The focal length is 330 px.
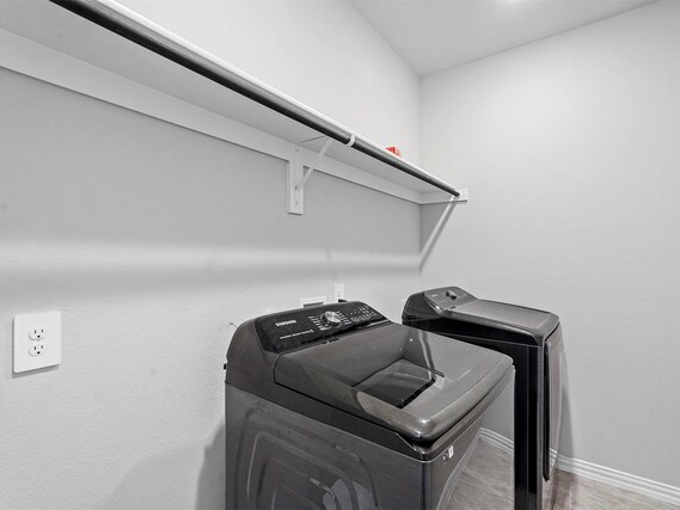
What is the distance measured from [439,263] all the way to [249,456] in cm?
180

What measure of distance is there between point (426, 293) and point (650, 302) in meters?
1.20

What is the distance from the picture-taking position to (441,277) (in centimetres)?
235

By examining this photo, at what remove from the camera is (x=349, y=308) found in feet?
4.05

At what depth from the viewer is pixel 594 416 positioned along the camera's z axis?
182cm

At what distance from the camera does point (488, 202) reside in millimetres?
2172

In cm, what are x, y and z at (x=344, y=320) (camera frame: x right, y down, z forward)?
(2, 23, 116)

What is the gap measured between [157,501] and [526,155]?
240 cm

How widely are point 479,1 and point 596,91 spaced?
2.75 feet

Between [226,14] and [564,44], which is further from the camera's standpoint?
[564,44]

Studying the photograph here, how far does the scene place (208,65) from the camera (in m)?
0.75

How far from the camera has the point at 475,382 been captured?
805 millimetres

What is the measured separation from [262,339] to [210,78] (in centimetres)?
66

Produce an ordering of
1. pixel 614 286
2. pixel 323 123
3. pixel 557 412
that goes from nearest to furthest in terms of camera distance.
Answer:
pixel 323 123
pixel 557 412
pixel 614 286

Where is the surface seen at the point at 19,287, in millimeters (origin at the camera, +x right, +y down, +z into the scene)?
(-673, 68, 727)

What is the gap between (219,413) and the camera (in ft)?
3.59

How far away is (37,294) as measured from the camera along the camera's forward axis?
0.75m

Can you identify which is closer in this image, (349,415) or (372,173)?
(349,415)

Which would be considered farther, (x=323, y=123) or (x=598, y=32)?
(x=598, y=32)

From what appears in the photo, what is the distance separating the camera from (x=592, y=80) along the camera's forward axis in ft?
6.07

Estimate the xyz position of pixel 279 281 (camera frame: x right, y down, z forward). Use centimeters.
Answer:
(-24, 10, 131)

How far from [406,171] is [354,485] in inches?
51.9

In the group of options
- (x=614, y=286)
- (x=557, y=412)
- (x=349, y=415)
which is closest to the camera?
(x=349, y=415)
